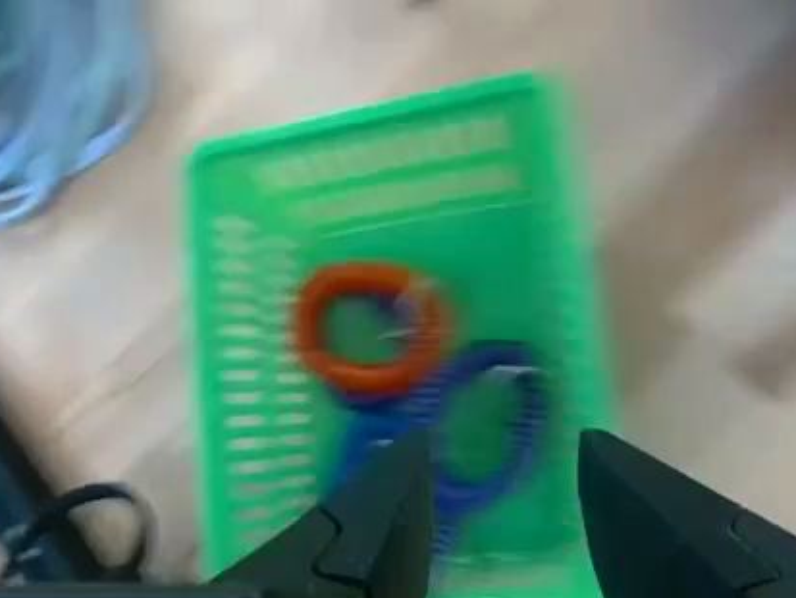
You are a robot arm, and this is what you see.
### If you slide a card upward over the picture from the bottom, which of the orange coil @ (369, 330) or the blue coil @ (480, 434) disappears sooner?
The blue coil

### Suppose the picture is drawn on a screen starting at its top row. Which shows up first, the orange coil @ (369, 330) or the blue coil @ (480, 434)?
The orange coil

